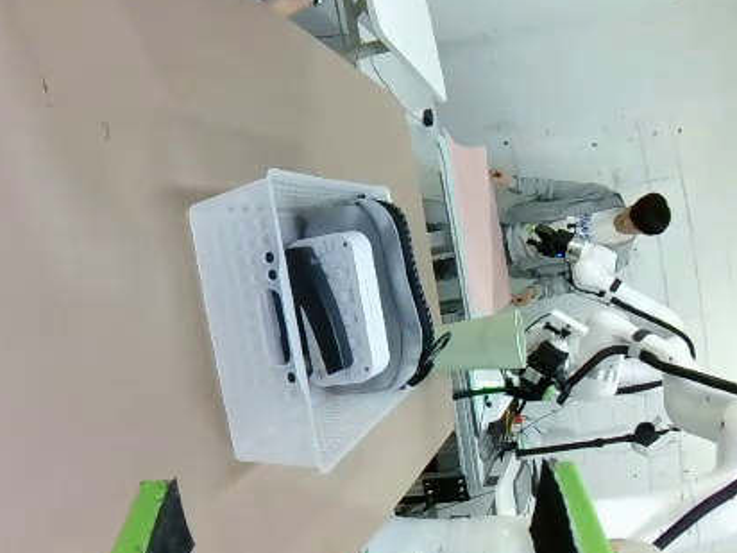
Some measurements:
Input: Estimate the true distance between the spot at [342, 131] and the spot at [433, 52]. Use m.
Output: Estimated: 0.924 m.
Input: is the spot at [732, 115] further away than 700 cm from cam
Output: No.
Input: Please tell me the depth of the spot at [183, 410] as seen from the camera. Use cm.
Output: The depth is 42.1 cm.
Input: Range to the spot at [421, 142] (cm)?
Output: Depth: 203.2 cm.
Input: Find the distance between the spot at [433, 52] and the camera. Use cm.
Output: About 163.3 cm from the camera.
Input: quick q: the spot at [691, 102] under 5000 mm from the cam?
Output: Yes.
